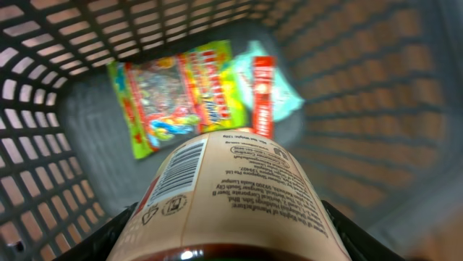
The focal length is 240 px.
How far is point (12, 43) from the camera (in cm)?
22.0
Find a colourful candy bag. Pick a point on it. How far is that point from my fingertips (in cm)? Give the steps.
Where the fingertips would meet: at (229, 214), depth ≈ 9.5 cm
Colourful candy bag: at (206, 64), depth ≈ 35.8 cm
Forward = object depth − fingertip depth = 35.8 − 9.5 = 26.3 cm
Right of the fingertips ≈ -3.8 cm
Down from the fingertips ≈ -13.4 cm
Straight-line distance = √(forward² + right² + down²) = √(26.3² + (-3.8)² + (-13.4)²) = 29.8 cm
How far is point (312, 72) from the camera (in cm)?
35.9
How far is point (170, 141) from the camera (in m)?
0.34
